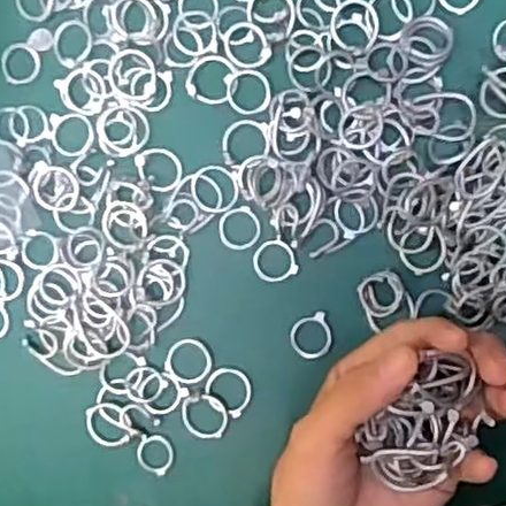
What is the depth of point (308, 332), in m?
0.37
